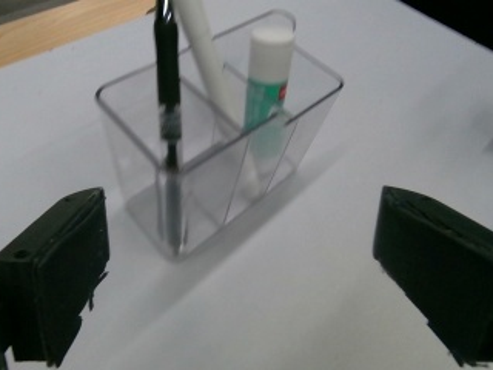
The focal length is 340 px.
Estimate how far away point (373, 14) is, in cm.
40.3
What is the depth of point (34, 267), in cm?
6.1
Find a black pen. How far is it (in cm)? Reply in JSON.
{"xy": [165, 17], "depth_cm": 15.1}
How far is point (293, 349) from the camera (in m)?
0.195
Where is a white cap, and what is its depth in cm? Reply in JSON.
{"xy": [271, 37], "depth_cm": 20.3}
